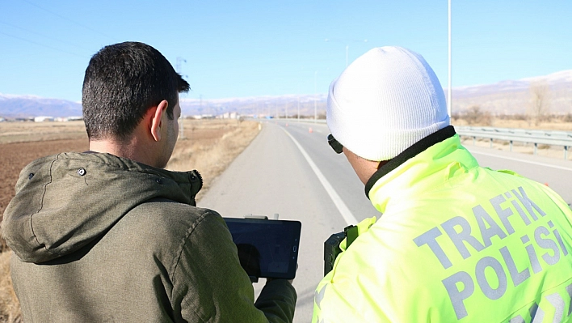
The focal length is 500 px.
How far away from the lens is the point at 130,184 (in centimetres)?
149

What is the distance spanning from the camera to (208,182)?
1275cm

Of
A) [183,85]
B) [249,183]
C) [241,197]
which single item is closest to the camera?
[183,85]

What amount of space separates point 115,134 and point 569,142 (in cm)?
1819

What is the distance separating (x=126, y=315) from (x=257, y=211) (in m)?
7.28

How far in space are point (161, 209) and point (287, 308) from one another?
2.33ft

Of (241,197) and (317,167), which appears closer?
(241,197)

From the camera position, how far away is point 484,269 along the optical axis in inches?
47.0

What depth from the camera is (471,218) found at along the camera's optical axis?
49.8 inches

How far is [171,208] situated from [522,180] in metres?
1.10

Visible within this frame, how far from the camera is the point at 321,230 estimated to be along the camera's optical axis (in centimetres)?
738

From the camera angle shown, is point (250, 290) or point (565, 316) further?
point (250, 290)

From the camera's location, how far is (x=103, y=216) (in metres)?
1.44

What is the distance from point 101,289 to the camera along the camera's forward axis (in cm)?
148

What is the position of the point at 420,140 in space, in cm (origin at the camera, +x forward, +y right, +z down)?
(138, 37, -6)

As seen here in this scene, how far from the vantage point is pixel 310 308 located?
14.6ft

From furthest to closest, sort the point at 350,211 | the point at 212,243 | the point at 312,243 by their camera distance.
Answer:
the point at 350,211
the point at 312,243
the point at 212,243

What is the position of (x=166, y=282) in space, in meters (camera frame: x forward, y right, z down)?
(1.43, -0.35, 0.35)

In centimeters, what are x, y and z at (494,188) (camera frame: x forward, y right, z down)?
(139, 58, 7)

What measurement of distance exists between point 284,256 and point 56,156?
0.97 metres

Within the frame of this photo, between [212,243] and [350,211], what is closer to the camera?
[212,243]

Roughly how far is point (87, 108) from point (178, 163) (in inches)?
689

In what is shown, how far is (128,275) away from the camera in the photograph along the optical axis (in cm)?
145
